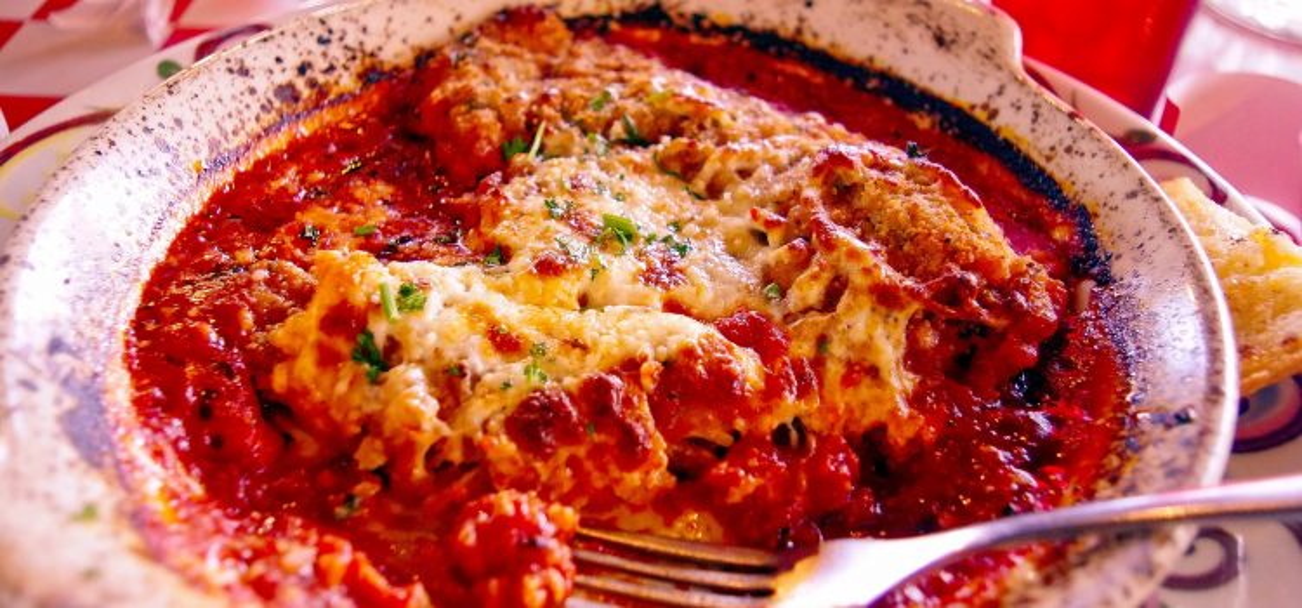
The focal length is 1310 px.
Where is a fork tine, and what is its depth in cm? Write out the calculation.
Location: (688, 549)
Opposite edges: (578, 532), (782, 563)
Apparent size = √((782 - 578)² + (563 - 532)²) = 206 px
True size ≈ 3.7 cm
Distance from the camera = focal length · true size / apparent size = 1310 · 3.7 / 206 = 23.5 cm
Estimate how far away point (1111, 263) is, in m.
0.286
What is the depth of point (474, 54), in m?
0.341
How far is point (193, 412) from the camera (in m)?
0.248
